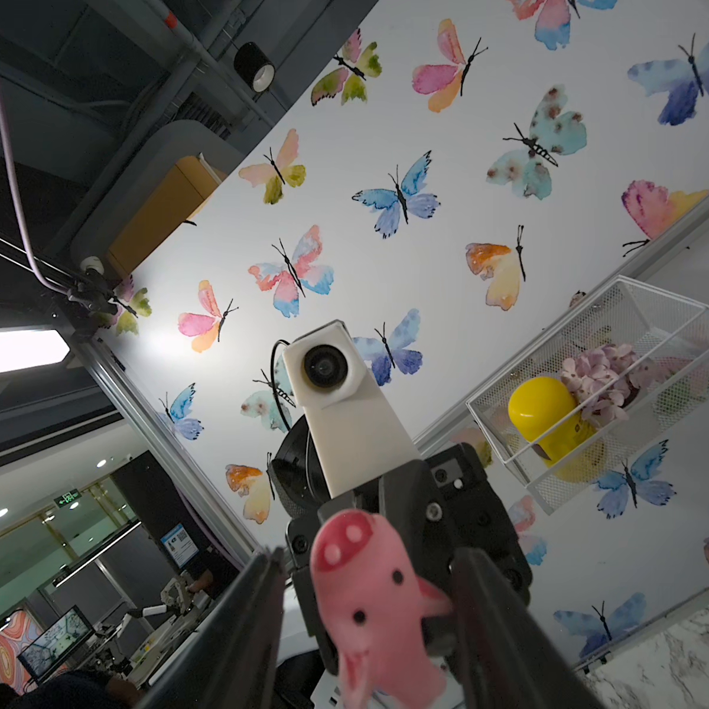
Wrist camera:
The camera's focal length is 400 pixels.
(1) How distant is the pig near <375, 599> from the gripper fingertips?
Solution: 12 mm
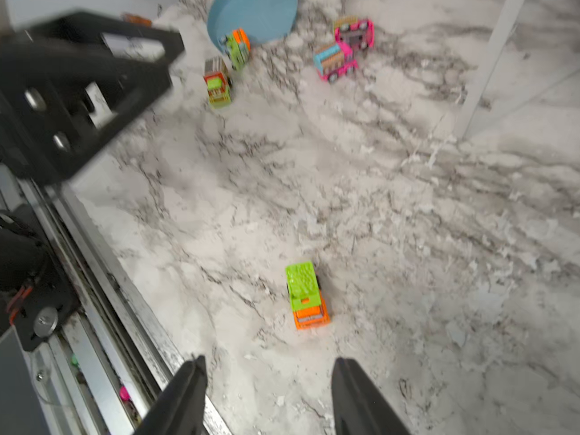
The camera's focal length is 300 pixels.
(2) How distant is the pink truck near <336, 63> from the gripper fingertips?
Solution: 347 mm
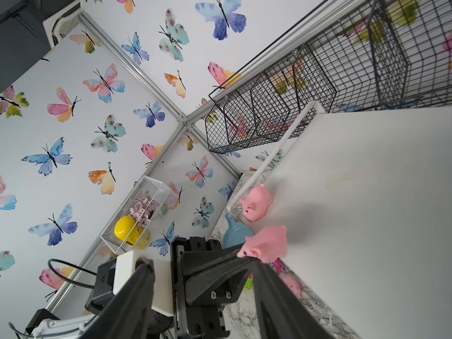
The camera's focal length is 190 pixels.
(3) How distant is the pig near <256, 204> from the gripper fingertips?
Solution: 171 mm
